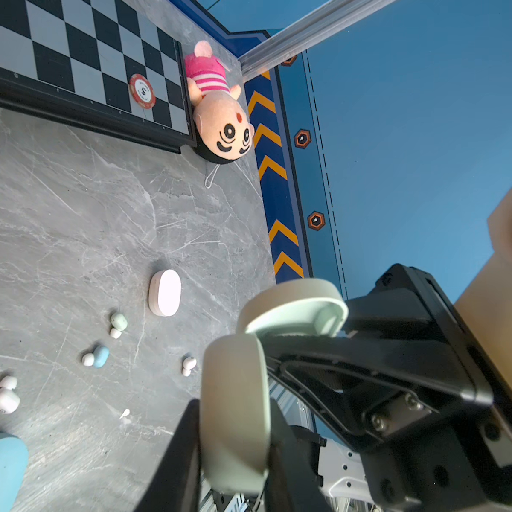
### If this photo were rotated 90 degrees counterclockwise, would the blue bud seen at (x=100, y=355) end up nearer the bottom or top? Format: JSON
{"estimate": "bottom"}

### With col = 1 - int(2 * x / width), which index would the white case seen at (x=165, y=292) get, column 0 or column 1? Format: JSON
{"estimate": "column 1"}

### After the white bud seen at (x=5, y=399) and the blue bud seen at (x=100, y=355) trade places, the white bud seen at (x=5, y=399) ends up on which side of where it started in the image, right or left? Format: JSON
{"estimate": "right"}

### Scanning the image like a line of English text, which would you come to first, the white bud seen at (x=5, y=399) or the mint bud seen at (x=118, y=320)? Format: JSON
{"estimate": "the white bud"}

